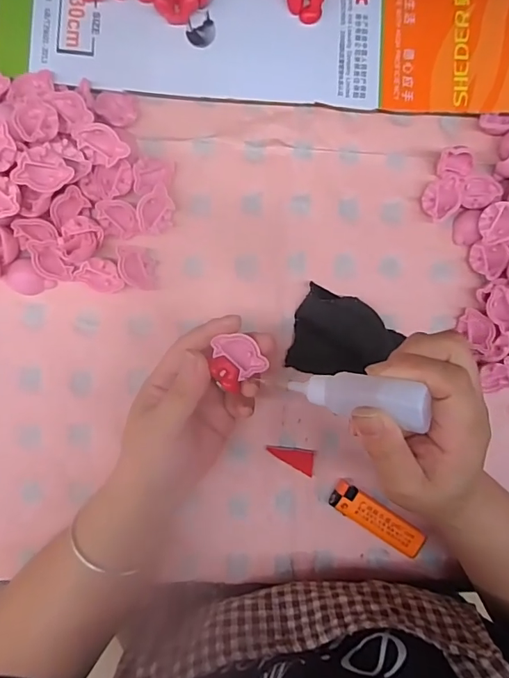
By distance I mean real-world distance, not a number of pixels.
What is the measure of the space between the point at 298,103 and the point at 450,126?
0.418 ft

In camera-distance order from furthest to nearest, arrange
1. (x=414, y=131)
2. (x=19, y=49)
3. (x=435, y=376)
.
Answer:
1. (x=414, y=131)
2. (x=19, y=49)
3. (x=435, y=376)

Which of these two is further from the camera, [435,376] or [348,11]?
[348,11]

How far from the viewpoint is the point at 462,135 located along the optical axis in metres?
0.37

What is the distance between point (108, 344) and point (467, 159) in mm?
315

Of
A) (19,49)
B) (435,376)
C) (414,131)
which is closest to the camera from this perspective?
(435,376)

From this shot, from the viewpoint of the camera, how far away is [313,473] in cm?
36.8

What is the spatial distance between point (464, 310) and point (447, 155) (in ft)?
0.40

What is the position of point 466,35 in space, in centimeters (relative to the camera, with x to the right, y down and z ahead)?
(16.5, -23.7, 35.7)

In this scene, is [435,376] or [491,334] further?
[491,334]

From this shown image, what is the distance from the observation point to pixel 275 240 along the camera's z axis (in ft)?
1.19

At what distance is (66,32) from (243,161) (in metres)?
0.16

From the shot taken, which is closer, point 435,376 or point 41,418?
point 435,376

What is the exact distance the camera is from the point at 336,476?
0.37m

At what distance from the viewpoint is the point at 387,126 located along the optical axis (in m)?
0.37

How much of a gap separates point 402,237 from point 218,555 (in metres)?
0.29

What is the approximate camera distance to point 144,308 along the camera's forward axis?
35.6cm

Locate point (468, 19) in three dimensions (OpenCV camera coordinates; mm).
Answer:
(167, -249, 357)

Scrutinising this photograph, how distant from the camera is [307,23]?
0.35 m

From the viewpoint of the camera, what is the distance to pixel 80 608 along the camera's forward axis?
301 mm

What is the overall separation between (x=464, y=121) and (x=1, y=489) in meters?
0.47

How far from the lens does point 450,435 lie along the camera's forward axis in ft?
0.73

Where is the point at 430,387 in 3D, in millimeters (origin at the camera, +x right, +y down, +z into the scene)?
(83, 23, 217)
